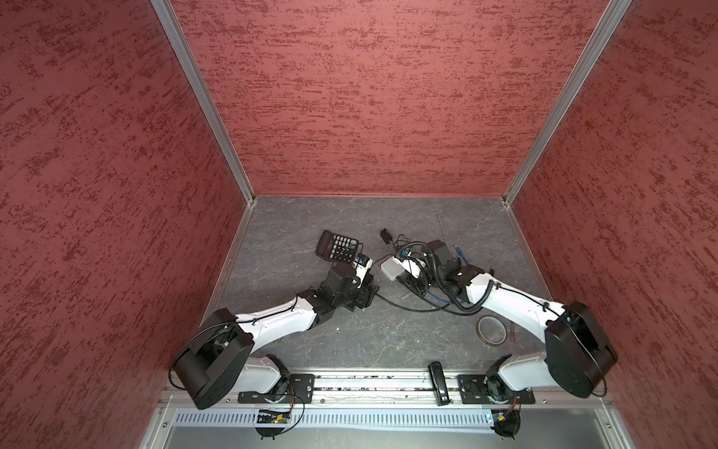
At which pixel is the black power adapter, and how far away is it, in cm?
(385, 235), 106.2 cm
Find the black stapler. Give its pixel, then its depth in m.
(439, 389), 0.722 m
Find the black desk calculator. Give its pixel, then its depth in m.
(331, 246), 1.037 m
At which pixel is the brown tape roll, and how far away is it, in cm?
(492, 330), 86.2 cm
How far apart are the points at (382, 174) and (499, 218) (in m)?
0.55
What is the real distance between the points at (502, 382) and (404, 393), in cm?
26.5
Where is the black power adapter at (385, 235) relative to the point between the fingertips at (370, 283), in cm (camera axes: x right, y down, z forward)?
6.0, -14.7, 19.3
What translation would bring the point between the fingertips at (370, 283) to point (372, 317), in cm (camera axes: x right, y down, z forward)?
0.6, 11.7, 2.2
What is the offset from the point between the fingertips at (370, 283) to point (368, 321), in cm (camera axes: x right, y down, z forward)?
-0.7, 12.4, 1.0
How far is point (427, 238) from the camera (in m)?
1.10
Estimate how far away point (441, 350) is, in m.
0.83
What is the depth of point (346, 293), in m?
0.73
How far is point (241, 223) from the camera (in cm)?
120.7
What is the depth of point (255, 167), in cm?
115.2
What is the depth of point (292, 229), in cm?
111.5
